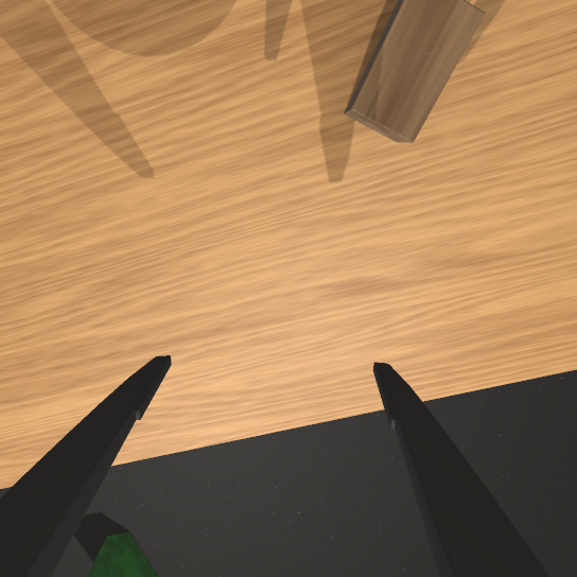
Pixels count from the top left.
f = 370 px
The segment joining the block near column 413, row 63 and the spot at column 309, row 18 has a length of 6.5 centimeters.
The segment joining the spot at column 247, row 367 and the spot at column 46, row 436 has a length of 18.5 centimeters.
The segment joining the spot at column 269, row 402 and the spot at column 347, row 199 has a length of 16.3 centimeters.
